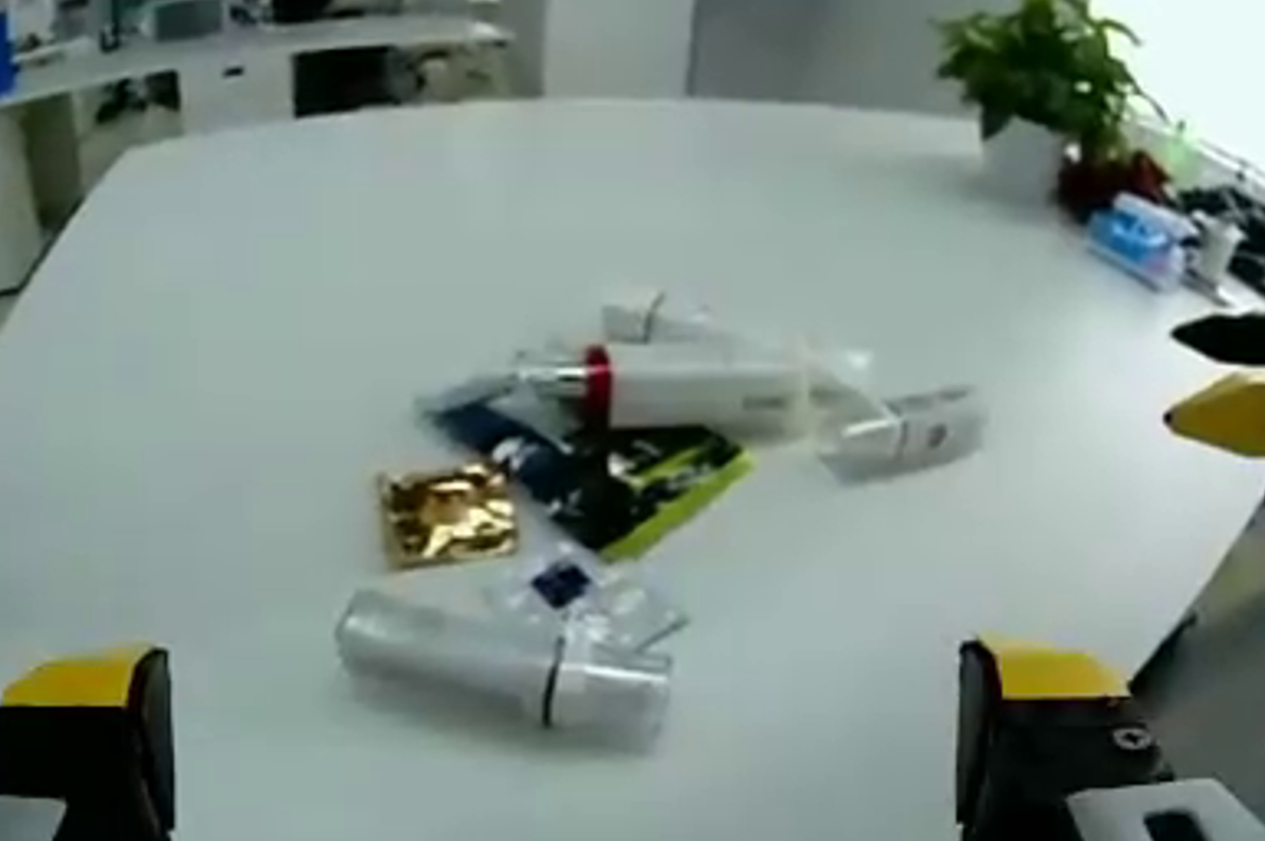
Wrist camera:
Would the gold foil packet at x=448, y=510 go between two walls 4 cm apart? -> nope
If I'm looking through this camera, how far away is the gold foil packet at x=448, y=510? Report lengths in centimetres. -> about 32.4 cm
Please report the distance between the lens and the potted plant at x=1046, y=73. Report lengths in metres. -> about 0.752 m
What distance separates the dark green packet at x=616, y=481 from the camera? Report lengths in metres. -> about 0.344 m
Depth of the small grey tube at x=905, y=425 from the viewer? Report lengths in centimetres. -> about 34.9 cm
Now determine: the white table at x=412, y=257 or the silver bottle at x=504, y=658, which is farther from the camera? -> the white table
